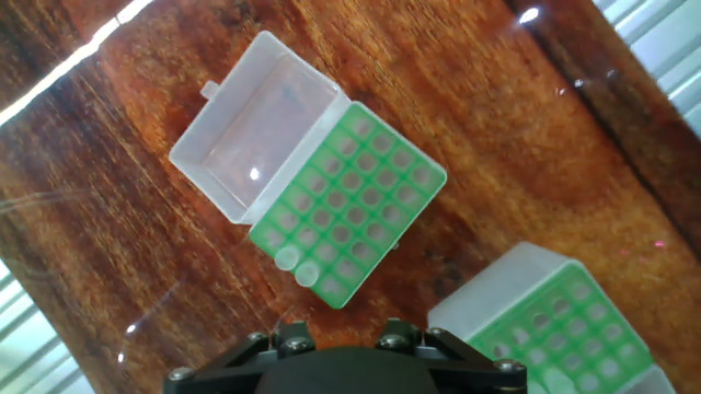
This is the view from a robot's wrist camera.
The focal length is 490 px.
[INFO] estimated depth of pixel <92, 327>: 498 millimeters
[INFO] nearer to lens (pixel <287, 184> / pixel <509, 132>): pixel <287, 184>
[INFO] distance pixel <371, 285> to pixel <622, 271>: 234 millimeters
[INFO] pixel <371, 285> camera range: 479 millimeters
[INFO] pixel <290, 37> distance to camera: 471 millimeters
